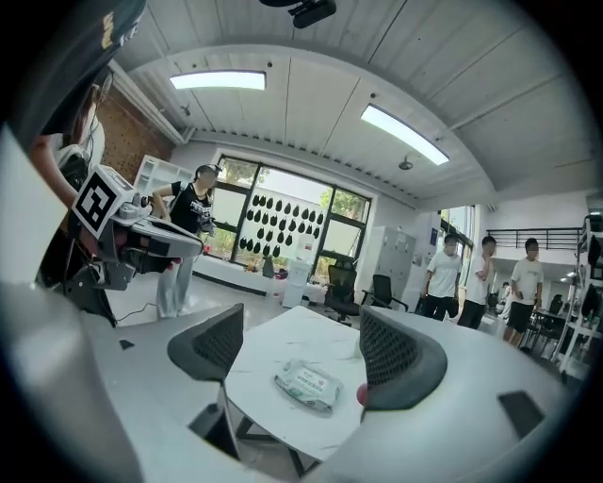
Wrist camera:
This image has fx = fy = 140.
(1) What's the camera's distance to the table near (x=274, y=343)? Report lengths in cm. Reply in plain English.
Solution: Measured from the camera, the table near (x=274, y=343) is 47.5 centimetres away.
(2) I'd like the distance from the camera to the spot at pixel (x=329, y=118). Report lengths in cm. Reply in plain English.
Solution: The z-distance from the camera to the spot at pixel (x=329, y=118) is 166.3 centimetres.
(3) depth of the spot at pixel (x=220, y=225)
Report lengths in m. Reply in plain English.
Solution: The spot at pixel (x=220, y=225) sits 2.730 metres from the camera.
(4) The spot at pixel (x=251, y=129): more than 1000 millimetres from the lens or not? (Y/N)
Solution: Y
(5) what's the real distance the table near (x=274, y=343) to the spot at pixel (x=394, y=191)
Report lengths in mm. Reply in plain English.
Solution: As the crow flies, the table near (x=274, y=343) to the spot at pixel (x=394, y=191) is 3397 millimetres.
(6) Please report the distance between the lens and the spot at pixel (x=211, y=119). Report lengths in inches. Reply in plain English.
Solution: The camera sees the spot at pixel (x=211, y=119) at a depth of 81.5 inches.
